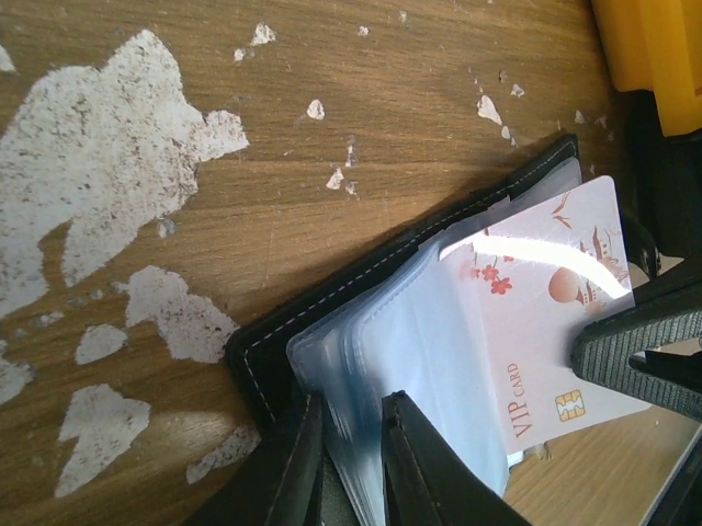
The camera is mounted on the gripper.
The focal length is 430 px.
In the end effector's frame, what displacement reaches the yellow bin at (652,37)?
A: 11.0 cm left / 8.1 cm down / 10.7 cm forward
B: 11.0 cm right / 8.1 cm down / 10.7 cm forward
C: 11.0 cm left / 8.1 cm up / 10.7 cm forward
D: 11.0 cm right / 8.1 cm up / 10.7 cm forward
Answer: D
Side offset from my fingertips to the card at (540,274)?
A: 5.5 cm left
B: 5.5 cm right
Answer: B
What distance along the pointing axis separates the jaws from the card?
A: 4.2 cm
B: 7.2 cm
Answer: A
What is the up/down distance the TCP must travel in the tool frame to align with the card?
Answer: 1.6 cm up.
